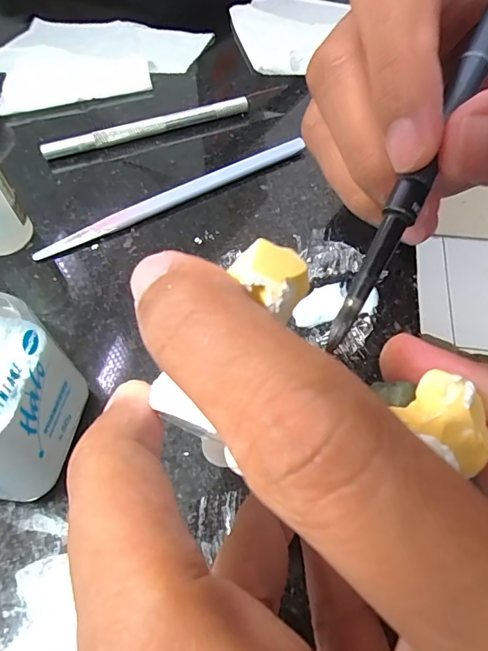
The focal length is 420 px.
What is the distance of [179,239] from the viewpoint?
0.611 feet

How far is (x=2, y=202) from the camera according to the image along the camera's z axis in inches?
6.86

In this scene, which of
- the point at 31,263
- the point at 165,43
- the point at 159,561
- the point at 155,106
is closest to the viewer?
the point at 159,561

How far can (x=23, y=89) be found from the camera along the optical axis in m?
0.35

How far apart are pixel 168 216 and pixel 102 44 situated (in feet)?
0.90

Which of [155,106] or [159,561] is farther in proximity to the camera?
[155,106]

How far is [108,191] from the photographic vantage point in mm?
211

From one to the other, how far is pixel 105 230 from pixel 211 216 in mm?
48

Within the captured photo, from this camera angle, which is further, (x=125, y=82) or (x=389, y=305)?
(x=125, y=82)

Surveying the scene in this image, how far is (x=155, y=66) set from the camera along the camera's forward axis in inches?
13.63

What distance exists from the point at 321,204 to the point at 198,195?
5.8cm

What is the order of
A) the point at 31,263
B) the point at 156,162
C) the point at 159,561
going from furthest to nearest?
the point at 156,162 → the point at 31,263 → the point at 159,561

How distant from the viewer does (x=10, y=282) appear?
0.18 metres

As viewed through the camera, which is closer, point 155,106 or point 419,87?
point 419,87

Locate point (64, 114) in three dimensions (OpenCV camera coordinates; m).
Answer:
(-0.114, -0.133, 0.268)

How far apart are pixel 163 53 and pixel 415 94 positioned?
32.7 centimetres

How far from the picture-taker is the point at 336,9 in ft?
1.26

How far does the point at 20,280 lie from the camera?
0.584 feet

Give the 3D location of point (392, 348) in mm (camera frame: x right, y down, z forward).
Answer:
(36, 6, 104)

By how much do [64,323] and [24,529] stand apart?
73mm

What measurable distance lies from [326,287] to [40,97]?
1.094 feet

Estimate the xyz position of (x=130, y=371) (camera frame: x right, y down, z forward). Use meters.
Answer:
(-0.039, 0.016, 0.148)

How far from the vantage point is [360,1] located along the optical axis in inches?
4.04
